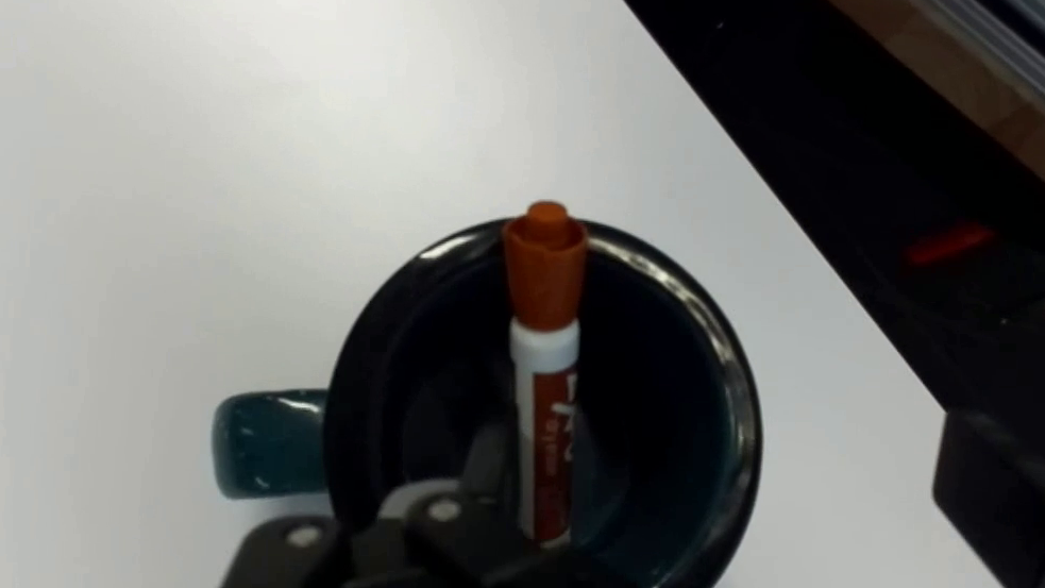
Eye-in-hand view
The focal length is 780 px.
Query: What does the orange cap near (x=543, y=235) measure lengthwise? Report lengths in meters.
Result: around 0.030 meters
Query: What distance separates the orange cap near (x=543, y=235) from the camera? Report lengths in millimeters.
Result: The depth is 170 millimeters.
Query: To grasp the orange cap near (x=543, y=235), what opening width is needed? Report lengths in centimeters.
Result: Around 1.8 centimeters across.
